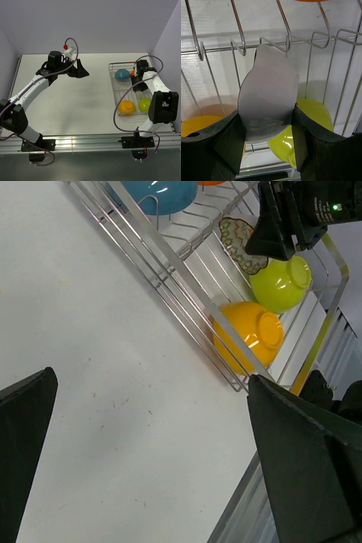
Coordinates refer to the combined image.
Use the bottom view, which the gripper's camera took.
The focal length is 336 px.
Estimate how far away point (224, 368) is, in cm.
51.0
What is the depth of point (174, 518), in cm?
41.4
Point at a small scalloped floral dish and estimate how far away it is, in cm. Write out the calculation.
Position in the image: (236, 237)
Opposite edges: (227, 216), (256, 273)
Size in pixels = sqrt((256 - 227)^2 + (273 - 216)^2) = 64 px
Physical size: about 9.8 cm
Distance = focal length * physical size / size in pixels = 336 * 9.8 / 64 = 51.5 cm
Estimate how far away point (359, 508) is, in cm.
6.3
